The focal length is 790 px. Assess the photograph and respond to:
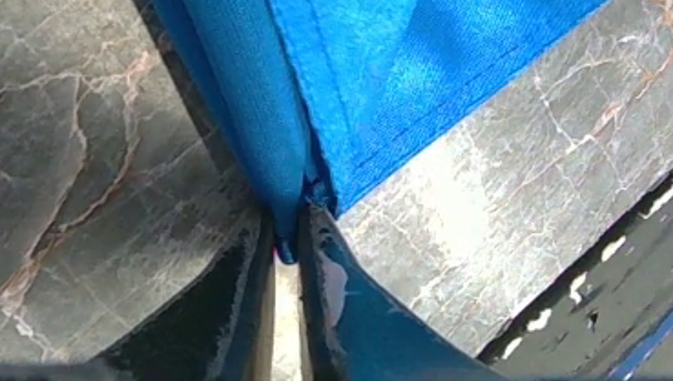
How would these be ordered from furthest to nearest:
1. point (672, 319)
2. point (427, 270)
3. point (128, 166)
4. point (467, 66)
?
point (672, 319)
point (427, 270)
point (467, 66)
point (128, 166)

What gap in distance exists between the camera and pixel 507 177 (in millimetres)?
198

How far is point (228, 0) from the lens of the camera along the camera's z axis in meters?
0.119

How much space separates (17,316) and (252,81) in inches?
2.14

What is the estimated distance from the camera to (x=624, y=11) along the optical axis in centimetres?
20.0

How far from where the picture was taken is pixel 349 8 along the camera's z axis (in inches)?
5.31

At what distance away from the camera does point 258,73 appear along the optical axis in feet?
0.415

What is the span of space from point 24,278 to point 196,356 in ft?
0.189

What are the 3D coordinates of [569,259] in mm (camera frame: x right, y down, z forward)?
(67, 19, 234)

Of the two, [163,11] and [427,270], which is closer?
[163,11]

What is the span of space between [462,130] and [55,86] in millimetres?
95

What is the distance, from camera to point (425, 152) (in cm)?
17.5

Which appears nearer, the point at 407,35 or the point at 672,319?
the point at 407,35

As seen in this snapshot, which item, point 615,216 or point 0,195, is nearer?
point 0,195

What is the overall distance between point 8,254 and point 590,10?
5.32 inches

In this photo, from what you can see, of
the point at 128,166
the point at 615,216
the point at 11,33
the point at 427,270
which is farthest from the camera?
the point at 615,216

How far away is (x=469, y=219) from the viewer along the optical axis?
19.4 cm

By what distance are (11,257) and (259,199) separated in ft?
0.142

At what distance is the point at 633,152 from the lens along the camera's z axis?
0.759 feet

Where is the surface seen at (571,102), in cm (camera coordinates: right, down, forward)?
(5.9, -2.2, 20.1)

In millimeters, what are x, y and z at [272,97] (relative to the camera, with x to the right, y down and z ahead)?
(-11, -16, 130)

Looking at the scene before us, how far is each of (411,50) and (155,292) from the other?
66 mm

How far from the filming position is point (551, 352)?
250 millimetres
